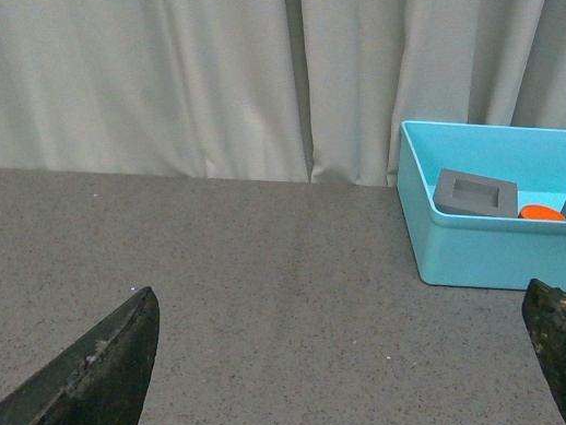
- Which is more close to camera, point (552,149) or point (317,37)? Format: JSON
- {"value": "point (317,37)"}
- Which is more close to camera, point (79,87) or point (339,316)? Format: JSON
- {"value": "point (339,316)"}
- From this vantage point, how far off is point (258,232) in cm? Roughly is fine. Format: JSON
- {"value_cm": 57}
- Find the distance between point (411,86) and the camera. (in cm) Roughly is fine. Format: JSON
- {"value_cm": 58}
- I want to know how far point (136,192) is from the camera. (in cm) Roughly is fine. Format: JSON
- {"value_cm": 65}
